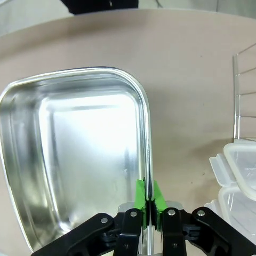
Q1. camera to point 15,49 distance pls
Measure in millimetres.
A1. 345

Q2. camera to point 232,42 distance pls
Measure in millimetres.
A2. 293

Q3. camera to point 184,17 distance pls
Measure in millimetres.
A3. 301

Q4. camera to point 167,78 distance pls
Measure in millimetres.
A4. 314

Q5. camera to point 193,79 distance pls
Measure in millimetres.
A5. 308

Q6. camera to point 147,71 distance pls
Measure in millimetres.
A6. 317

